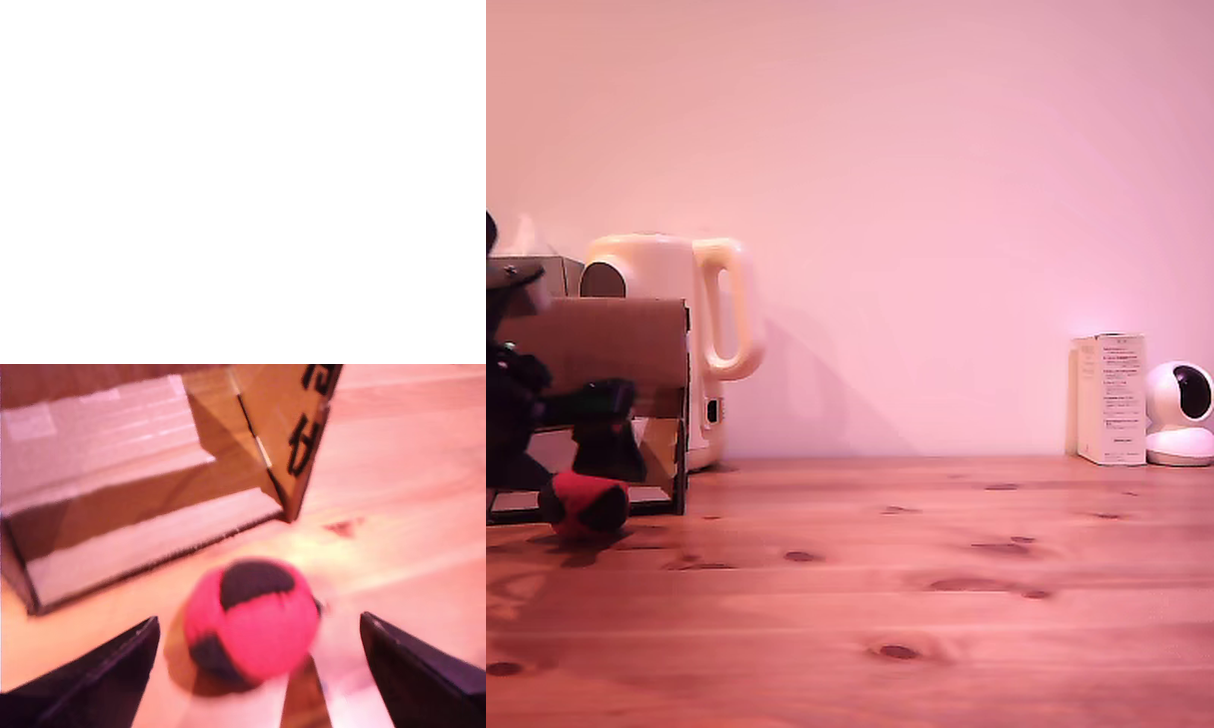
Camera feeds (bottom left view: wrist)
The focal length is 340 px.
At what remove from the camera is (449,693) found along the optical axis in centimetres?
7.8

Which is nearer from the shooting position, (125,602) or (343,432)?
(125,602)

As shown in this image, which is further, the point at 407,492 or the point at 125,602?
the point at 407,492

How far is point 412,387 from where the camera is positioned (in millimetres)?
320

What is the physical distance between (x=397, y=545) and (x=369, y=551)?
0.018 meters

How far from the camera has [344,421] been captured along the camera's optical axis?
0.279m

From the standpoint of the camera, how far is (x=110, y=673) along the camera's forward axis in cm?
9.3

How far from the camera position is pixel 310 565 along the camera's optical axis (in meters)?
0.192

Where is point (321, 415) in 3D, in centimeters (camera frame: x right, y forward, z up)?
(3.2, 14.6, 5.7)

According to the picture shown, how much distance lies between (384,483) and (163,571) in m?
0.161

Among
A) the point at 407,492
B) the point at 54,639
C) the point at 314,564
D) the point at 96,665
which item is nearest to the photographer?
the point at 96,665

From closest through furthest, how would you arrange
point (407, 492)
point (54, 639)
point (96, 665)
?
point (96, 665)
point (54, 639)
point (407, 492)

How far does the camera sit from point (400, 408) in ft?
0.973

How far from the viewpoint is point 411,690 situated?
9.3cm

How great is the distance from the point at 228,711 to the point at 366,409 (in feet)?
0.862

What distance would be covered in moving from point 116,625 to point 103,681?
7.6 centimetres

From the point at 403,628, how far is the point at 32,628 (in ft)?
0.584

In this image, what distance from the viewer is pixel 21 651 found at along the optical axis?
0.498 feet

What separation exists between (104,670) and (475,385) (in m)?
0.407

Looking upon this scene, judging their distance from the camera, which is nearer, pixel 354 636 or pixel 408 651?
pixel 408 651

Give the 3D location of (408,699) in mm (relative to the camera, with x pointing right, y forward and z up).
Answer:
(45, 95, -42)

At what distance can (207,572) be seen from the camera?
18.1 centimetres

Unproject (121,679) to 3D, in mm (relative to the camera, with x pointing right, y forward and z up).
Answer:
(-36, 99, -37)
